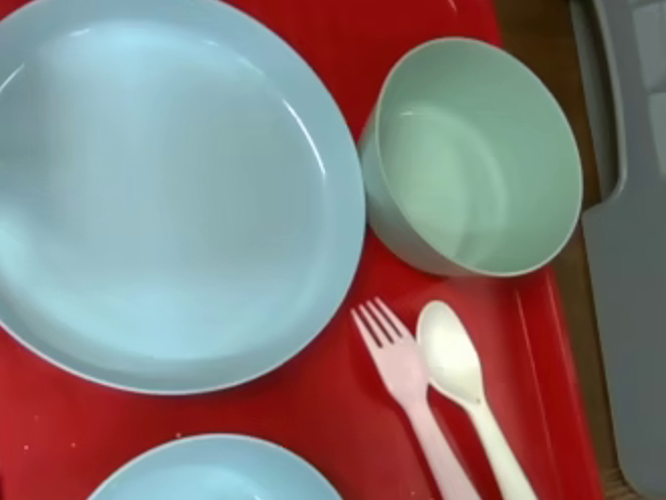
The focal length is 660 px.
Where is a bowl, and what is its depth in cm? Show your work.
Pixel: (469, 152)
Endpoints: (471, 41), (471, 273)
Apparent size = 273 − 41 = 232 px
True size ≈ 11.6 cm
Depth = focal length × true size ÷ apparent size = 660 × 11.6 ÷ 232 = 33.0 cm
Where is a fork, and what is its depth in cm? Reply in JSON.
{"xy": [388, 337], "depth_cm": 32.1}
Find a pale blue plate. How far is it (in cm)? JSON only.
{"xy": [150, 184], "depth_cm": 29.7}
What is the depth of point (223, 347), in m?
0.294
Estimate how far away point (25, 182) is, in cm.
27.6
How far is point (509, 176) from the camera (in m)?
0.359
